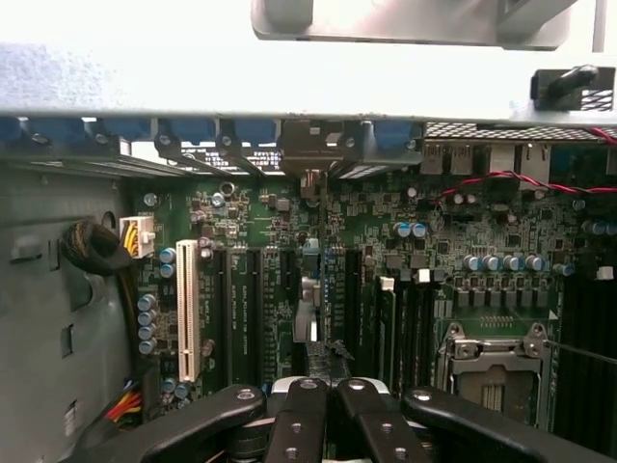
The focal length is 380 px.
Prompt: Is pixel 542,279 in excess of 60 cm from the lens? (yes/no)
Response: no

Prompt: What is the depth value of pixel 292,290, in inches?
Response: 9.5 in

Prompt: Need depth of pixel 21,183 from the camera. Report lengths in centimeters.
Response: 14.8 cm

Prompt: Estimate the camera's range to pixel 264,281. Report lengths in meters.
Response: 0.240 m

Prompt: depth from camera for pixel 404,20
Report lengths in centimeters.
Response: 24.4 cm

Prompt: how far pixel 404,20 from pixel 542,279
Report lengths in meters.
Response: 0.190 m

